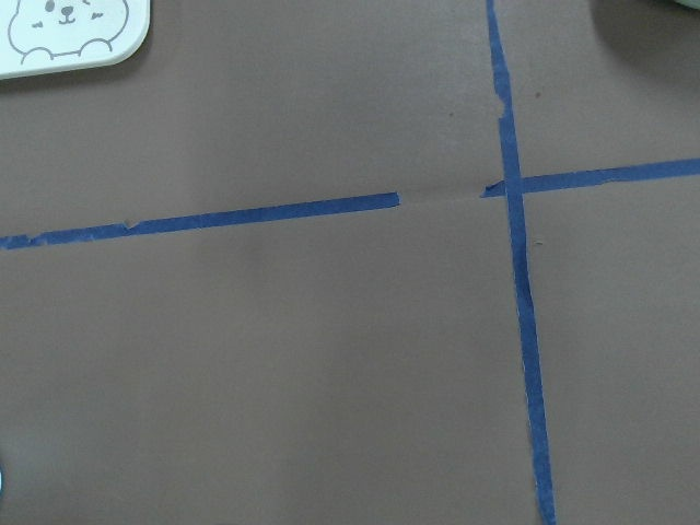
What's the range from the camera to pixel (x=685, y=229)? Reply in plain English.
Looks like 0.302 metres.
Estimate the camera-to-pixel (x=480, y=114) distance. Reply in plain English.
Somewhere near 0.328 metres.
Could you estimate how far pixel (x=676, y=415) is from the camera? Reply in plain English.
Looks like 0.294 metres.
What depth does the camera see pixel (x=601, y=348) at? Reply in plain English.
I'd estimate 0.303 metres.
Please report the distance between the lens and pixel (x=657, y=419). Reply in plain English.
It's about 0.295 metres away.
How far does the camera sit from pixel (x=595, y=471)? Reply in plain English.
Looks like 0.298 metres.
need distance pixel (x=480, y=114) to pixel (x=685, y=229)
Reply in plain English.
I get 0.141 metres.
